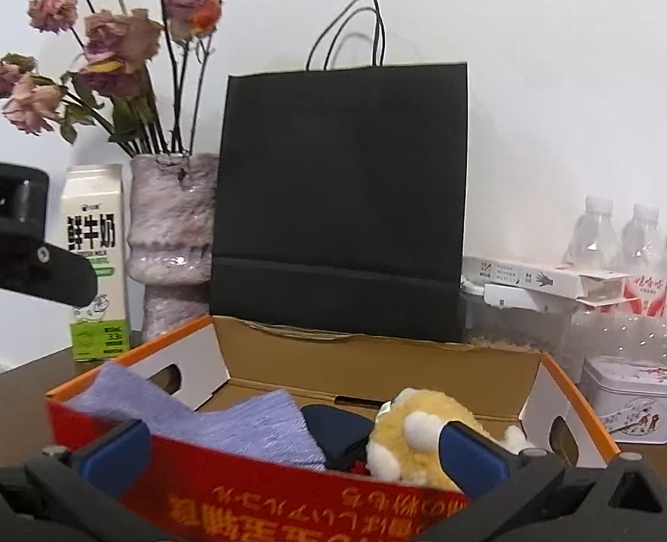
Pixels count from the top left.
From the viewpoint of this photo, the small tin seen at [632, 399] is 0.33 m away.
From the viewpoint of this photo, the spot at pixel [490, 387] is 0.38 m away.
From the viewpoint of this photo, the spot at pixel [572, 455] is 0.25 m away.
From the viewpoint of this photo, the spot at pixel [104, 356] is 0.48 m away.
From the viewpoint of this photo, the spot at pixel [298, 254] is 0.44 m away.
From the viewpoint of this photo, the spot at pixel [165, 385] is 0.34 m away.
